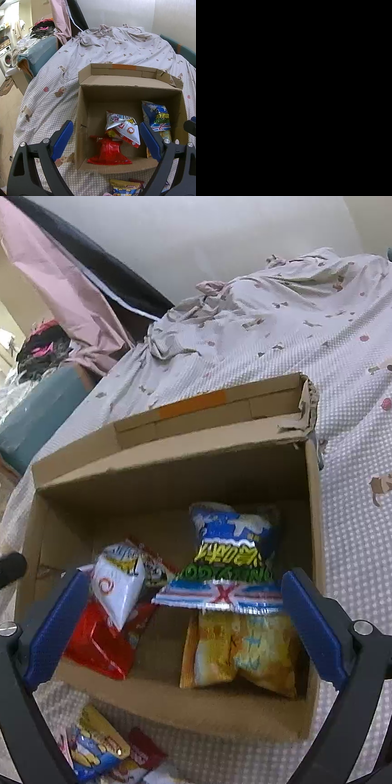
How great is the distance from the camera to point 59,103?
0.333m

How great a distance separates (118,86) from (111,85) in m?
0.016

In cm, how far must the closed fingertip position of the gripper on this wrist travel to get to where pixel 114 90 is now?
9.7

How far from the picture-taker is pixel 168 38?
2.704ft

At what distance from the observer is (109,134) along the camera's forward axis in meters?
0.210

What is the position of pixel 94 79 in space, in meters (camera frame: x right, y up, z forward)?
(-0.011, 0.055, 0.268)

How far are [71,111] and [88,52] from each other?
54.5cm

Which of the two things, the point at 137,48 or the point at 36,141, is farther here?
the point at 137,48

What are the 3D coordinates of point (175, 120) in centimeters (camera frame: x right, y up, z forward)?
(23.5, -7.3, 20.3)

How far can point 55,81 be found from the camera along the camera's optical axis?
1.269 feet

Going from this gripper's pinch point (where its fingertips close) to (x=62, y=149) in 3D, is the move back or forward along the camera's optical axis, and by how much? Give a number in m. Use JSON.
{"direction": "back", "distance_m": 0.055}

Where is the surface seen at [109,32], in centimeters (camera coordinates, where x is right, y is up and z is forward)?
(11.6, 74.7, 87.2)

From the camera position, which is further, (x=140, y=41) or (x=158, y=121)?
(x=140, y=41)

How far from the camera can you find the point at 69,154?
217 millimetres

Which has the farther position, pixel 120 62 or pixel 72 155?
pixel 120 62

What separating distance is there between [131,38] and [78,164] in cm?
120.6

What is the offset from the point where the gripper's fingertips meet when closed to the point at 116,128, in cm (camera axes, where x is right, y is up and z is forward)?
(2.8, -3.5, 6.5)

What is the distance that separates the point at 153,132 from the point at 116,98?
0.182 meters

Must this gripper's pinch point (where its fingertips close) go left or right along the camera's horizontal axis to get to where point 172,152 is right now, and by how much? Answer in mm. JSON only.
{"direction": "right", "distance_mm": 46}

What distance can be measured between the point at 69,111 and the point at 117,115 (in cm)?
17.6

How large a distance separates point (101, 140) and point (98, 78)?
173 millimetres

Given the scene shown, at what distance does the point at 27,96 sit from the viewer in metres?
0.297

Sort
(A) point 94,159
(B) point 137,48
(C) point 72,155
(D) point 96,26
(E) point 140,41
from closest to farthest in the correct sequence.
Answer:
(A) point 94,159 → (C) point 72,155 → (B) point 137,48 → (E) point 140,41 → (D) point 96,26

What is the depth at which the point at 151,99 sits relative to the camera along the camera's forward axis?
0.818 ft

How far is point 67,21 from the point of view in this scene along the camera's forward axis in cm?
72.5

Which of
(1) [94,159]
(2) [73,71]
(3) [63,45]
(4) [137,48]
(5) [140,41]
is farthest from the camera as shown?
(5) [140,41]

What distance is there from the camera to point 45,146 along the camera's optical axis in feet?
0.207
